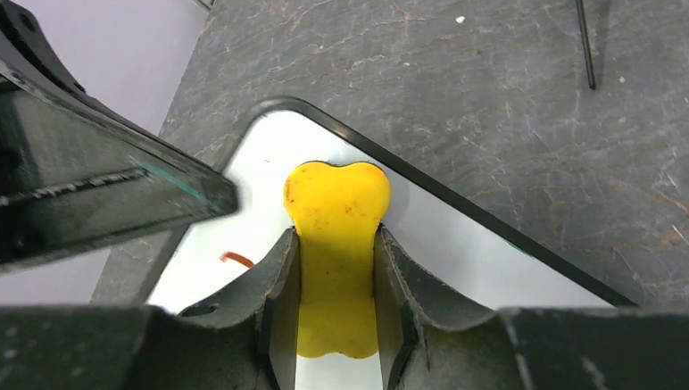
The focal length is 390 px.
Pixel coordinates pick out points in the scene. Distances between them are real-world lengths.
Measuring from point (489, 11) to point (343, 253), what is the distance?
10.29 inches

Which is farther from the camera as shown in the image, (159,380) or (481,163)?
(481,163)

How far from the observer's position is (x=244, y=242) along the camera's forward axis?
0.491ft

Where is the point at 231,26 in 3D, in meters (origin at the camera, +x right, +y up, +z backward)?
(-0.167, 0.250, -0.566)

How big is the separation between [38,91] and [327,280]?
0.119 meters

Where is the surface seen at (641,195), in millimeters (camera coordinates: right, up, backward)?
(158, 0, -204)

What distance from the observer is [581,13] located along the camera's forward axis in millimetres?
234

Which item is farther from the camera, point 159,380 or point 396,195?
point 396,195

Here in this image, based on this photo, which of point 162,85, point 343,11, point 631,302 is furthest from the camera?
point 162,85

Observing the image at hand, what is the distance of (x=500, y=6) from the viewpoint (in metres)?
0.297

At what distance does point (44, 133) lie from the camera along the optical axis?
0.138 m

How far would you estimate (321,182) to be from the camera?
134 mm

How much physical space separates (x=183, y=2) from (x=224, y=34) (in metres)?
0.169

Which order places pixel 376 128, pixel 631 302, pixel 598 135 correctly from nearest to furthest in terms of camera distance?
pixel 631 302
pixel 598 135
pixel 376 128

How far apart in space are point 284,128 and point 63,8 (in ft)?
1.963

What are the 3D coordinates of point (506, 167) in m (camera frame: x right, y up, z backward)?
(0.106, 0.018, -0.252)

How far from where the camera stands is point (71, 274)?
1.925ft

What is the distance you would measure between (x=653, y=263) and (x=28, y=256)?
0.272 metres

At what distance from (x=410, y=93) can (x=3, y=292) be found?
0.607m

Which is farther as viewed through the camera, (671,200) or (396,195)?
(671,200)

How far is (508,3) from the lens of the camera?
0.294 metres

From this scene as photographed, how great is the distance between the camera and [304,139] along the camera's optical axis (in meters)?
0.144

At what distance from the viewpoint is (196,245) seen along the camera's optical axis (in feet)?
0.507
